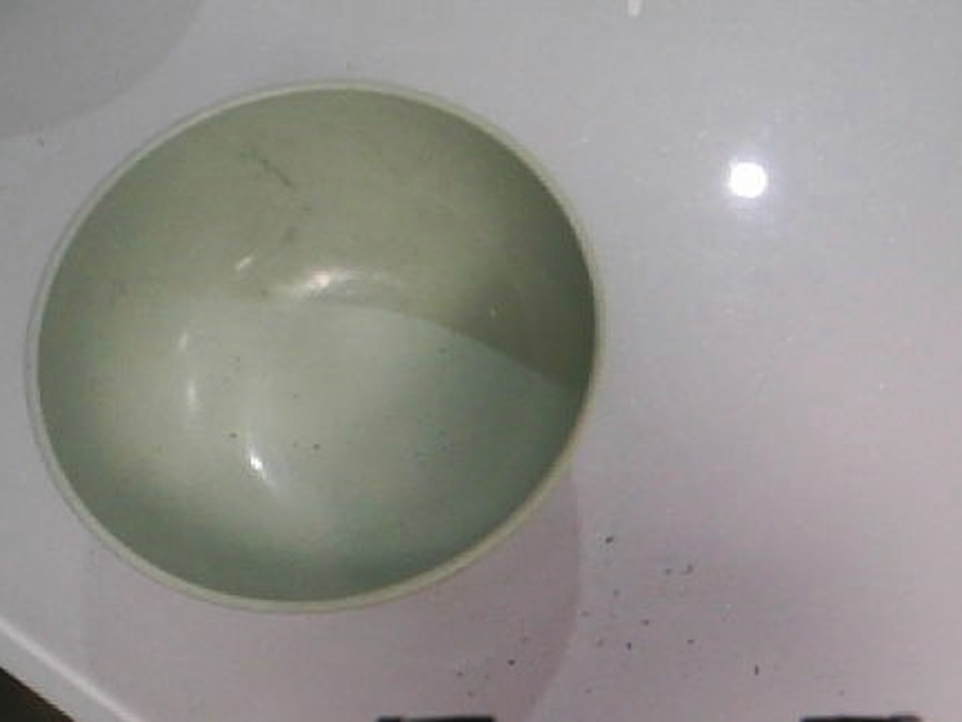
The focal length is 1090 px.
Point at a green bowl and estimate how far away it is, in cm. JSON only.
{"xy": [312, 354], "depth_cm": 30.5}
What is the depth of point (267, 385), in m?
0.301
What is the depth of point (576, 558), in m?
0.304
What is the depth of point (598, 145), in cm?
34.0
